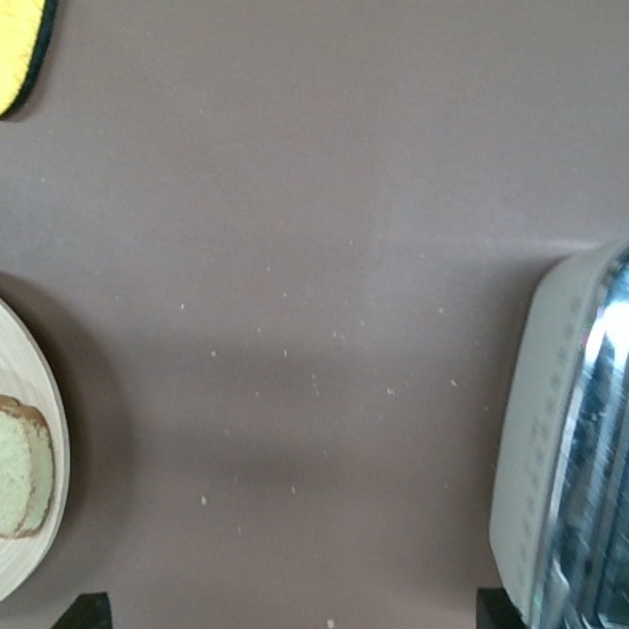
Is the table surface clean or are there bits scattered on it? Small pale crumbs or specks are scattered on it.
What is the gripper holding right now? The gripper isn't holding anything.
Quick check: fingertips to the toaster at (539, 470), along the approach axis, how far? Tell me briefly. Still 14.9 centimeters.
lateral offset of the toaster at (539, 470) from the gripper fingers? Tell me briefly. Roughly 11.6 centimeters to the right.
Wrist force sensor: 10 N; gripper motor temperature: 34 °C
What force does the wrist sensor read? 10 N
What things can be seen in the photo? Bread on a plate, a toaster, a yellow cloth with a dark edge, small crumbs, gripper tips
